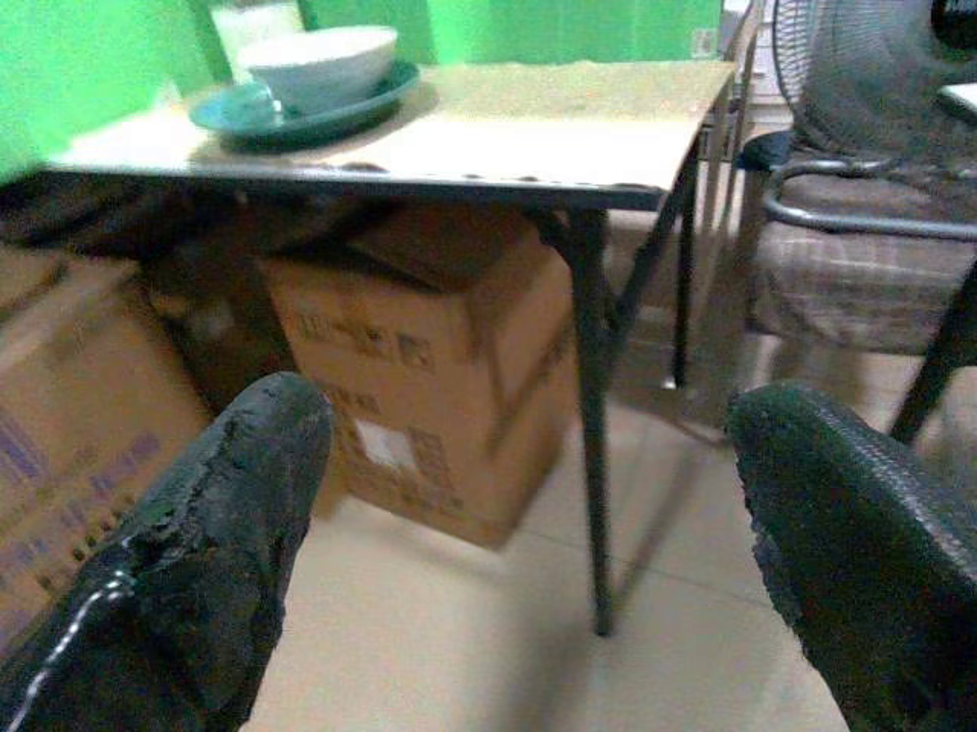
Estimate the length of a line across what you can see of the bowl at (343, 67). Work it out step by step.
Real size ~ 12.1 cm
Endpoints: (259, 79), (391, 61)
Size in the image = sqrt((391 - 259)**2 + (79 - 61)**2) = 133 px
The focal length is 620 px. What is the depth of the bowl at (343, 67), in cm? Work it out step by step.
Depth = focal length * real size / size in the image = 620 * 12.1 / 133 = 56.4 cm
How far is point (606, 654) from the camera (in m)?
0.82
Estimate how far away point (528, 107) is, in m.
0.56
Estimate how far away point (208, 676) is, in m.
0.06
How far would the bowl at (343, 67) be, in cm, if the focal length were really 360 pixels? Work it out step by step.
Depth = focal length * real size / size in the image = 360 * 12.1 / 133 = 32.8 cm
